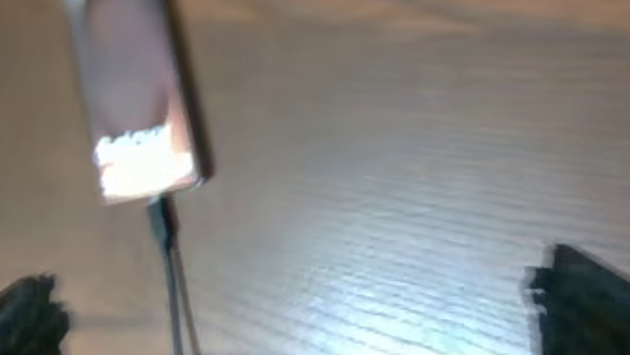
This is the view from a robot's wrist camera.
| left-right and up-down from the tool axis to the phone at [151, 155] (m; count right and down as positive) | [-0.075, 0.113] |
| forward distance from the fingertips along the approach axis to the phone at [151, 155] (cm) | 23.8 |
